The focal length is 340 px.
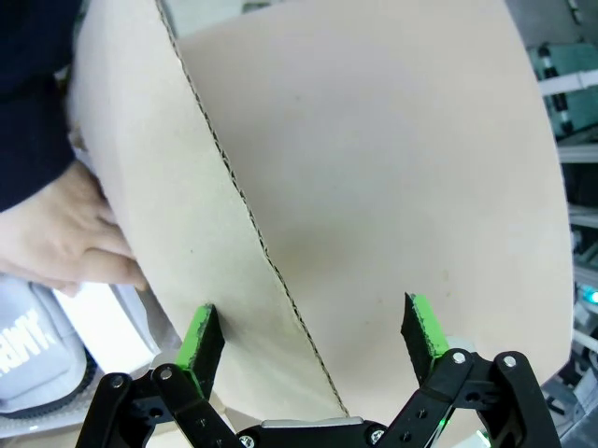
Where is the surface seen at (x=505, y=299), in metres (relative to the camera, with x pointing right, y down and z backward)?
(0.252, 0.083, -0.356)

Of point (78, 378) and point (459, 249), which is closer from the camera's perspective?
point (78, 378)

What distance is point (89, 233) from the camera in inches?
7.58

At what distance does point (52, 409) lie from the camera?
0.228 metres

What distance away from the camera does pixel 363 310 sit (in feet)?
1.080

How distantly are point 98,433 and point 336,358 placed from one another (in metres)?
0.291

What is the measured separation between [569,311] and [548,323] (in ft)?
0.173

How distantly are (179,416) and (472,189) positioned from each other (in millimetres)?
341

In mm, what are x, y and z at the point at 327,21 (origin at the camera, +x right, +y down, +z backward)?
(26, -199, -279)

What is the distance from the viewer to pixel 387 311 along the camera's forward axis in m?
0.333

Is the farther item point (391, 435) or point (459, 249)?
point (459, 249)

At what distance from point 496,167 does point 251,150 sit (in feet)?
0.857

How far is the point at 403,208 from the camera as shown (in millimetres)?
318

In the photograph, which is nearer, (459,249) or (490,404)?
(490,404)

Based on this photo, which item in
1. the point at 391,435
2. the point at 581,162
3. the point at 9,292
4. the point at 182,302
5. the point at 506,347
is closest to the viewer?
the point at 391,435

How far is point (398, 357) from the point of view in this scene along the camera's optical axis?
0.344 meters

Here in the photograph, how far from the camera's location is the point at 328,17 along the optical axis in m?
0.279

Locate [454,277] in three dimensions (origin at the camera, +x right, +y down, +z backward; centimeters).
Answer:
(16.7, 5.0, -33.9)

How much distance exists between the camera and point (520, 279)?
35.6 centimetres

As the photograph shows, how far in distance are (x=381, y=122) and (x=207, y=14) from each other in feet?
0.639

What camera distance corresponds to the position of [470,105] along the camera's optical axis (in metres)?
0.312

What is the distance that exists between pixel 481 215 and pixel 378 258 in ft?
0.422

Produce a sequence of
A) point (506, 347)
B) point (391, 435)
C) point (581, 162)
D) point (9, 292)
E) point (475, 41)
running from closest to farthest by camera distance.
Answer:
point (391, 435)
point (9, 292)
point (475, 41)
point (506, 347)
point (581, 162)
